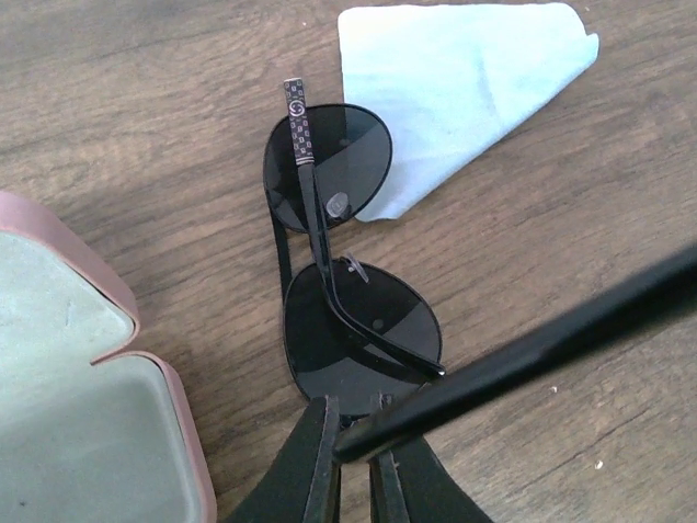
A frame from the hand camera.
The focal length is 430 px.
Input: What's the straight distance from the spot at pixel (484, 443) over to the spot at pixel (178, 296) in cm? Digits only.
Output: 12.7
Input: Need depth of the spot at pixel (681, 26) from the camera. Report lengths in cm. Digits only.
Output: 23.6
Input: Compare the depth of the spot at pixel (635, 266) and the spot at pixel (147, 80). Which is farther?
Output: spot at pixel (147, 80)
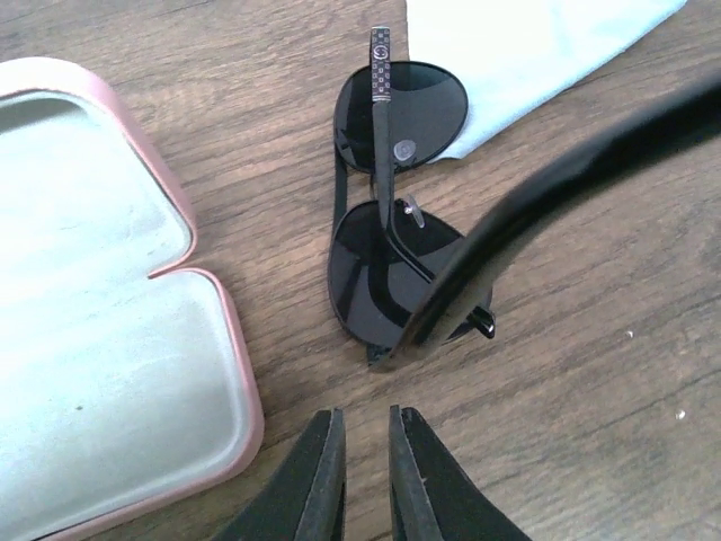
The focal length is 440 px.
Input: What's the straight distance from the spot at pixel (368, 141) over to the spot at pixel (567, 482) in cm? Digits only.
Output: 13.7
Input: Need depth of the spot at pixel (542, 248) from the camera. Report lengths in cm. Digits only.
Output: 16.2
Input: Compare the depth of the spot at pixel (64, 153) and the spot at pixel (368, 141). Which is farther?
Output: spot at pixel (368, 141)
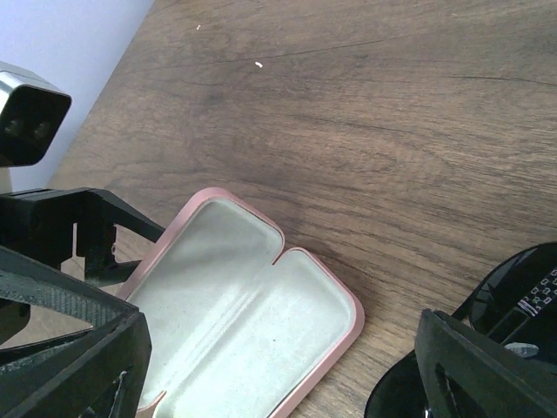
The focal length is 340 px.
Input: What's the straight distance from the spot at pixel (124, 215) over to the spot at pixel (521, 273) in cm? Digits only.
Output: 22.1
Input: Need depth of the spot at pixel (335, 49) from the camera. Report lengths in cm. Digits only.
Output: 29.7
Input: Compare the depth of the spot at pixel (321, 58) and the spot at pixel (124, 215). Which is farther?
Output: spot at pixel (321, 58)
